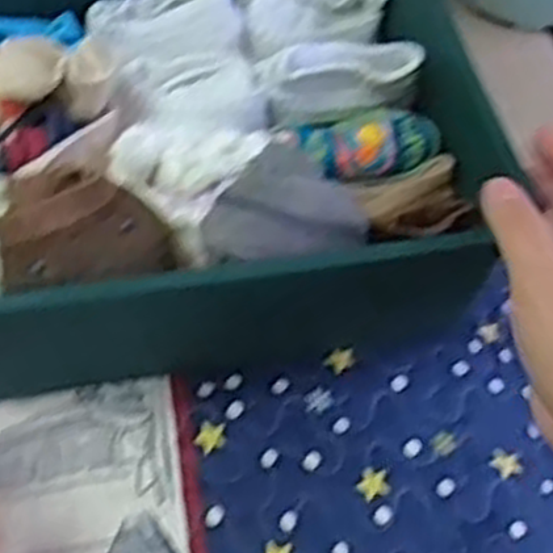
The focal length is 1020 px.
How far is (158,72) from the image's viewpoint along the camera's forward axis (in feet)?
1.83

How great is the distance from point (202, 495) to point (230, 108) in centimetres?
19.6

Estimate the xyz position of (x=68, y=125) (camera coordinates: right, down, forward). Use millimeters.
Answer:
(-108, -78, 519)

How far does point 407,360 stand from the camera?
0.56 m

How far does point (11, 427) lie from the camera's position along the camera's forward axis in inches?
20.25

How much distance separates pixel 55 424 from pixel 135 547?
7.2 centimetres

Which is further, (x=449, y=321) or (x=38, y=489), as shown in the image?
(x=449, y=321)

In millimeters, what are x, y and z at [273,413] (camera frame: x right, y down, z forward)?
(-2, 68, 528)

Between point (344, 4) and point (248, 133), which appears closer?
point (248, 133)

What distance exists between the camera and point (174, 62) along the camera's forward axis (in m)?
0.56

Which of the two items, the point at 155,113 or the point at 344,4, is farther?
the point at 344,4

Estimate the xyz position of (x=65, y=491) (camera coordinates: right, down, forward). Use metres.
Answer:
(-0.102, 0.102, 0.498)

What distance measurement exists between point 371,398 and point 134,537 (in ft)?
0.45

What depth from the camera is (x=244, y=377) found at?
537mm

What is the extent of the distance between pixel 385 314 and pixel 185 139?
0.14 meters

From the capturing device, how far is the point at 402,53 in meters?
0.56

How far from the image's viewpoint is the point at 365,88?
550 millimetres

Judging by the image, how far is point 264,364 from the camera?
1.765 ft

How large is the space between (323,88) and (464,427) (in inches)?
7.44

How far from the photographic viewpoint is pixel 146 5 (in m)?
0.58

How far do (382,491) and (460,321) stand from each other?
10.8 cm
